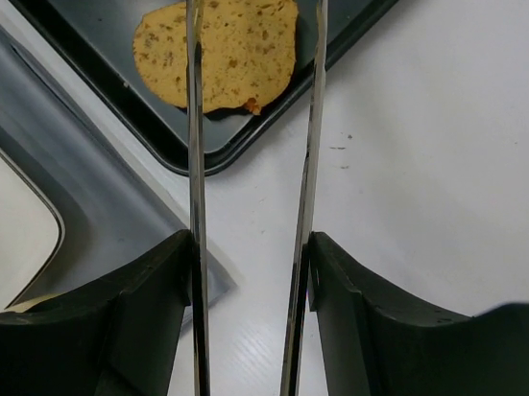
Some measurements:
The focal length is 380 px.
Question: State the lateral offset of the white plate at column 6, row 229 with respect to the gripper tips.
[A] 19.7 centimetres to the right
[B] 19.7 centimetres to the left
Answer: [B] 19.7 centimetres to the left

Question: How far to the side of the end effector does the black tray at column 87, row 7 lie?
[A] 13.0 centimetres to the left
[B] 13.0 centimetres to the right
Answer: [A] 13.0 centimetres to the left

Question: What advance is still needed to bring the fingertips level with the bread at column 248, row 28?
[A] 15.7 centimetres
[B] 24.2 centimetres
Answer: [A] 15.7 centimetres

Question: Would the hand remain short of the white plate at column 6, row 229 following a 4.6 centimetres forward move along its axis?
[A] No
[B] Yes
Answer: [B] Yes

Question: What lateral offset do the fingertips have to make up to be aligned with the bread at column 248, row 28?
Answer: 0.7 centimetres to the left

